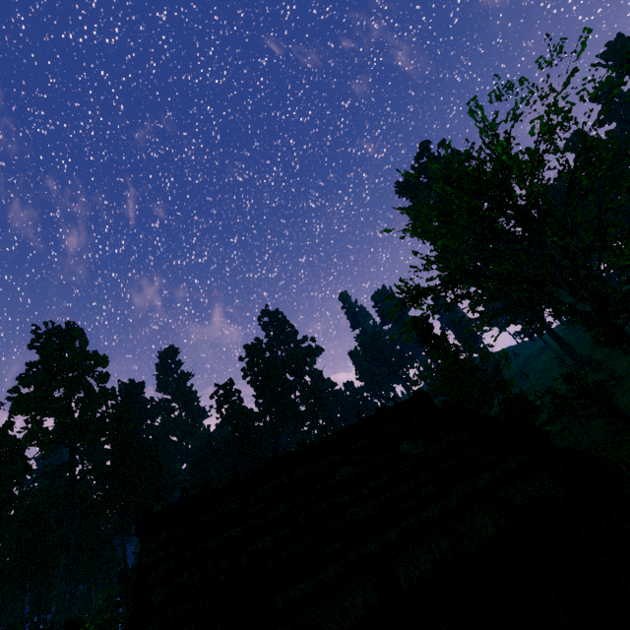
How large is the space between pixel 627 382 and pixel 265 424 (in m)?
62.9

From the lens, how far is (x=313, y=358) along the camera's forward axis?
3063 inches

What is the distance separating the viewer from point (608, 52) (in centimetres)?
7894

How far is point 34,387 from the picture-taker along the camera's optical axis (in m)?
53.1

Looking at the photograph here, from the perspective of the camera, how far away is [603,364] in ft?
192

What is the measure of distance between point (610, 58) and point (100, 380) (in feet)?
449

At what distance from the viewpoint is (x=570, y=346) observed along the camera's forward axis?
59.7 m

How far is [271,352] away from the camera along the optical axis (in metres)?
76.8

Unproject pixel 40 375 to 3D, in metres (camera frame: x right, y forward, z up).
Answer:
(-46.97, 53.97, -10.37)

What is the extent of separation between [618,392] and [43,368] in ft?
299

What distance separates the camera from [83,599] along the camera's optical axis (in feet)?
222

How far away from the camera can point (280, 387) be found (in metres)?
69.1

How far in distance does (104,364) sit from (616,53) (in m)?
139

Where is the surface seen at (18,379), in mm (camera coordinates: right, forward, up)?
(-51732, 54906, -11239)

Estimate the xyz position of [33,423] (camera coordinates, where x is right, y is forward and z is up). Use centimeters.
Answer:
(-4564, 5116, -1766)

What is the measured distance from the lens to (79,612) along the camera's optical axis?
6656 centimetres
